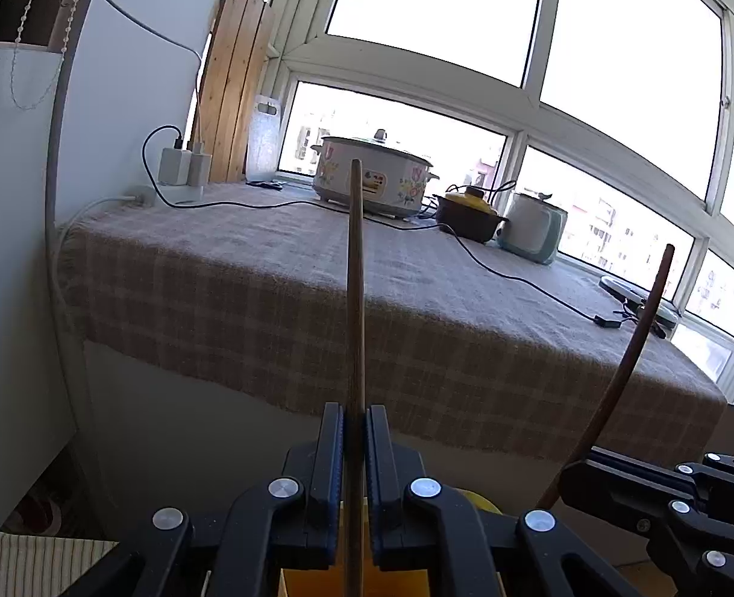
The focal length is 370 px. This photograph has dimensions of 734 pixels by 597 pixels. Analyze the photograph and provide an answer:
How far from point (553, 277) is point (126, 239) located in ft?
2.403

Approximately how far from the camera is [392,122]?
96.4cm

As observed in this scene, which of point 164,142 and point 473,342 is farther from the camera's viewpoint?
point 164,142

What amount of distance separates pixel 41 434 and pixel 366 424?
19.36 inches

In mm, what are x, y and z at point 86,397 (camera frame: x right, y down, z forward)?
(-367, 125, 372)

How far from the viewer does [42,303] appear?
31.1cm

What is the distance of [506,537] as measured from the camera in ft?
0.205

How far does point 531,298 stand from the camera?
0.469 metres

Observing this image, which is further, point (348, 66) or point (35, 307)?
point (348, 66)

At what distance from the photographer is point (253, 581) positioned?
4.8cm

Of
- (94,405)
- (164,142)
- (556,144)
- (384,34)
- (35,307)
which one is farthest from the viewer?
(556,144)

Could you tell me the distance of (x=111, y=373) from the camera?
35.3cm

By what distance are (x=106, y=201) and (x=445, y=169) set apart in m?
0.870

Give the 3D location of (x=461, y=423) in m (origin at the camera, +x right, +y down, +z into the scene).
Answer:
(0.095, 0.122, 0.345)

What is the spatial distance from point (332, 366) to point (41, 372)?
371 millimetres

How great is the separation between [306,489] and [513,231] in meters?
0.877

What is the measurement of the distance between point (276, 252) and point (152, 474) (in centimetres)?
35.0

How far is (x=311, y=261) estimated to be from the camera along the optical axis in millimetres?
366

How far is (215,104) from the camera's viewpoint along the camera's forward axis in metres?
0.577

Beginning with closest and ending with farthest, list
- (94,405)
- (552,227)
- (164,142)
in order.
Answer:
(94,405)
(164,142)
(552,227)

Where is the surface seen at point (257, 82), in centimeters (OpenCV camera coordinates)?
(-24.6, -50.5, 73.2)

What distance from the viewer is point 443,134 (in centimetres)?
96.7
